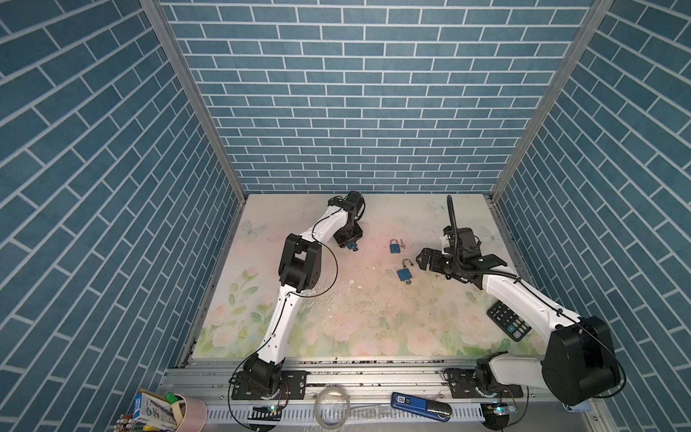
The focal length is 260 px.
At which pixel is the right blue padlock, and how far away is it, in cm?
(404, 274), 97.3 cm
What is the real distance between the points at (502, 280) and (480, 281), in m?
0.055
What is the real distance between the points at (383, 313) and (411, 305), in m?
0.102
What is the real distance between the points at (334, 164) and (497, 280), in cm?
78.6
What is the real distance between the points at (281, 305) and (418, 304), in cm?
47.4
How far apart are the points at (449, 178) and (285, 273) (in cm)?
85.7
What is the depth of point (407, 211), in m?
1.182
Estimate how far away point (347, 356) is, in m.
0.808
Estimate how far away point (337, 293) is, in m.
0.935
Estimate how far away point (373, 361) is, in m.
0.822
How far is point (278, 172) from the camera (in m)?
1.163
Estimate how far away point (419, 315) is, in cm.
88.9
